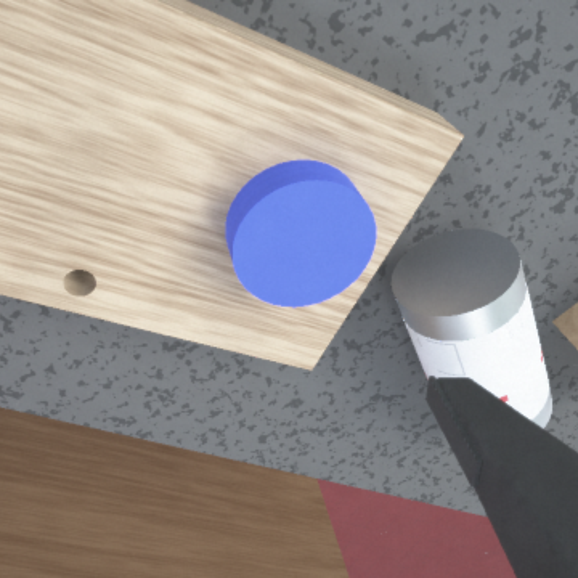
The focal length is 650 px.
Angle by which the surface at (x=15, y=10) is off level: 0 degrees
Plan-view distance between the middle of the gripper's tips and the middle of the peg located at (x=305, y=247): 6.8 centimetres
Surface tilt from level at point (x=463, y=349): 26 degrees
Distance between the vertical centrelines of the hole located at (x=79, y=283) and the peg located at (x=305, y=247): 8.4 centimetres
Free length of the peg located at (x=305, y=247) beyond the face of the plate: 1.7 centimetres
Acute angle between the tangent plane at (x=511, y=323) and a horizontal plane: 22 degrees
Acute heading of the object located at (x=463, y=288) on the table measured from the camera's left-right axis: 68 degrees
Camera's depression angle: 52 degrees
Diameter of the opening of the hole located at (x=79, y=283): 1.2 centimetres
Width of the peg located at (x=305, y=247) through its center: 5.3 centimetres
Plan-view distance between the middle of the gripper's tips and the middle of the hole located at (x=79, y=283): 6.3 centimetres
